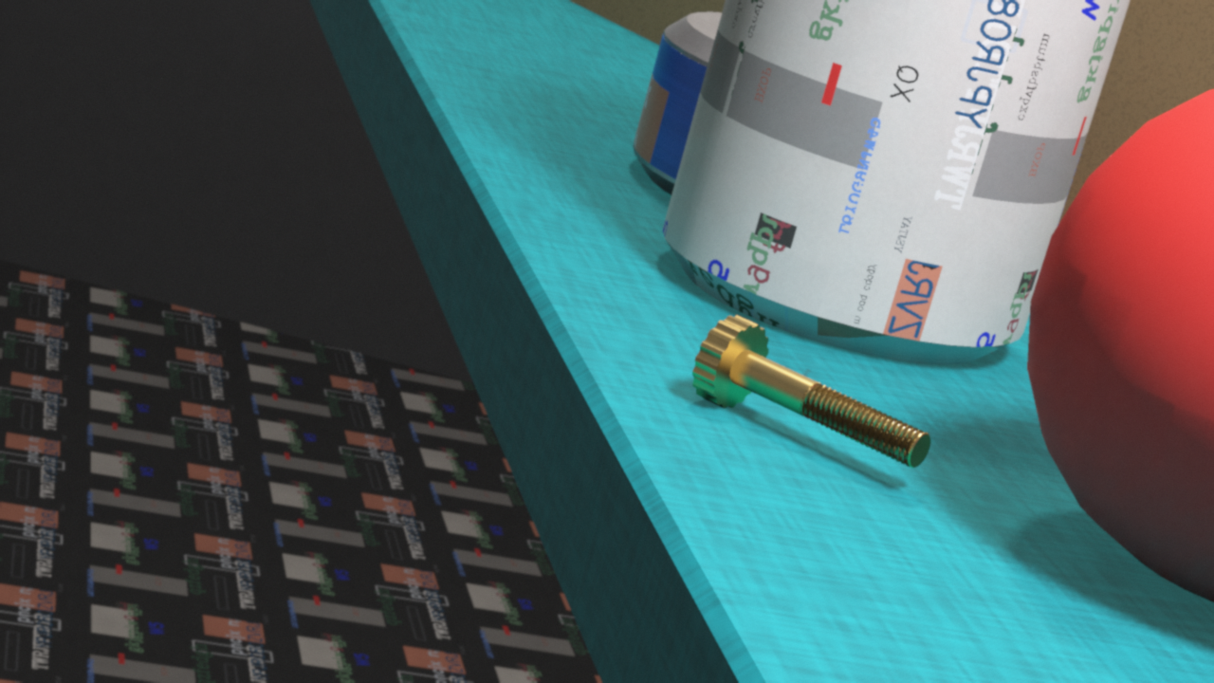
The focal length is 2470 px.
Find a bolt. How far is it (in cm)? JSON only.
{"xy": [749, 372], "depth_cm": 38.8}
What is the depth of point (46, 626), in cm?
234.3
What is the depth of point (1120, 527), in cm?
35.2
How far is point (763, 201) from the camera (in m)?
0.442
